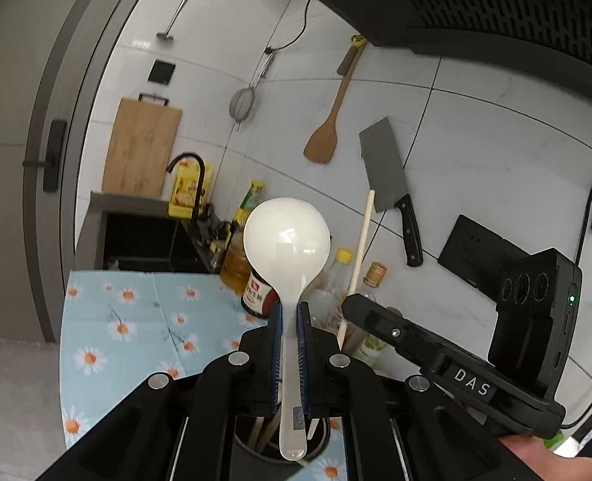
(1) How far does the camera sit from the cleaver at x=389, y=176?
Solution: The depth is 45.0 cm.
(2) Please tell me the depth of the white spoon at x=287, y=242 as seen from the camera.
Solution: Close to 11.4 cm.
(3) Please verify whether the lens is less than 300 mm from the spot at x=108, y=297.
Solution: nope
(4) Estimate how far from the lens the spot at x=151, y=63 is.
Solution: That's 66.7 cm.
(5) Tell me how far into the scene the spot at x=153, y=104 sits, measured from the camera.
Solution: Around 74.6 cm.
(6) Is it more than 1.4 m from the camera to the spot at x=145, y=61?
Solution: nope
